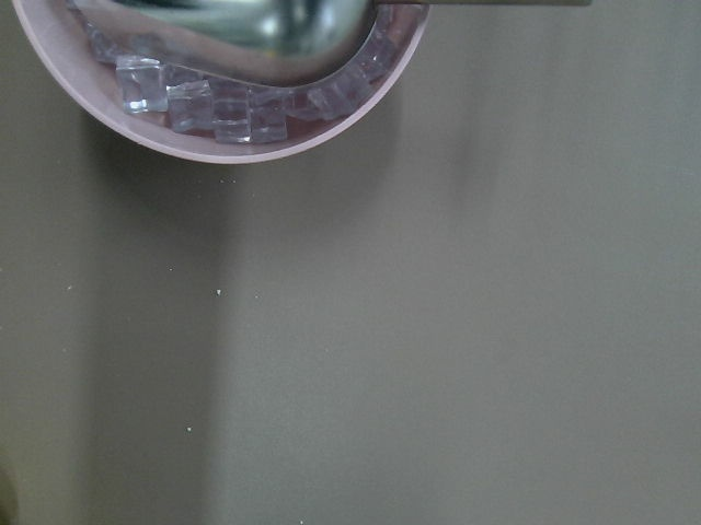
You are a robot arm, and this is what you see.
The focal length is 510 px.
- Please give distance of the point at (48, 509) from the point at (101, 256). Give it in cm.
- 18 cm
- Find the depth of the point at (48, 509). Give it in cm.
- 35 cm
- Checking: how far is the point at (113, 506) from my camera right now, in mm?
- 354 mm
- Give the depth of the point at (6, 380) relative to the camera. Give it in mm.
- 341 mm
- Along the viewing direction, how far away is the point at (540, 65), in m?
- 0.34 m
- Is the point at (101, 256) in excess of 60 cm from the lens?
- no
